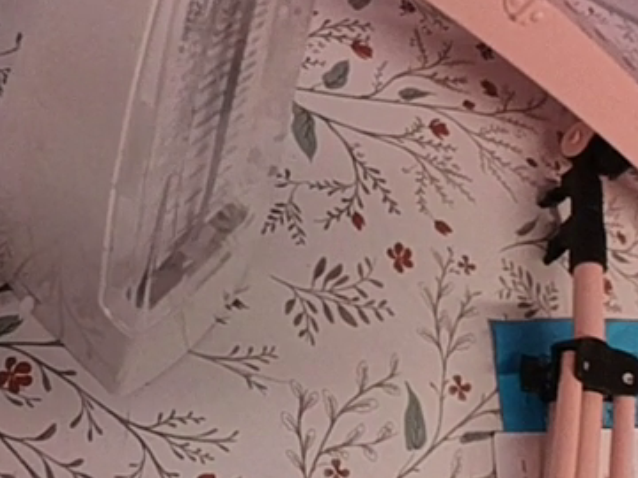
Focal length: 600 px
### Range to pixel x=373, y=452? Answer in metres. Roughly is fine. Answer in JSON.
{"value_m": 0.28}

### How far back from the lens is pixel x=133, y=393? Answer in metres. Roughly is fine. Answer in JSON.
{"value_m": 0.25}

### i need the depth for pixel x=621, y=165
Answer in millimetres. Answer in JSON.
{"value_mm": 371}

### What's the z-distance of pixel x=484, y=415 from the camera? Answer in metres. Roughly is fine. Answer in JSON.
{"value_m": 0.31}

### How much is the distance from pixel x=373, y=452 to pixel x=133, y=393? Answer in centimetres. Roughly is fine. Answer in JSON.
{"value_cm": 12}

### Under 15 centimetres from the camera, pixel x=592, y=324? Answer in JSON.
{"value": false}

